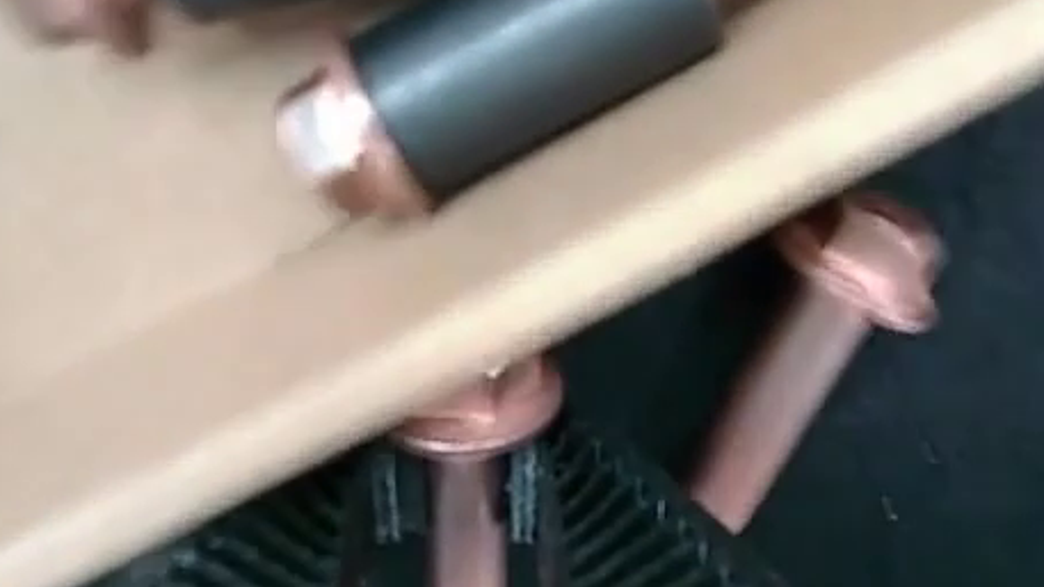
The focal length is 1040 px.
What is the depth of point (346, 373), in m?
0.086
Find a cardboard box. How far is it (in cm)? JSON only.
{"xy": [108, 325], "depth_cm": 12.9}
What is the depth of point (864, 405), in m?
0.133
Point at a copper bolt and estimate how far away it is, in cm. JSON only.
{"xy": [866, 256], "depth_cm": 11.8}
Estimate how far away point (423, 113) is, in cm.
10.2
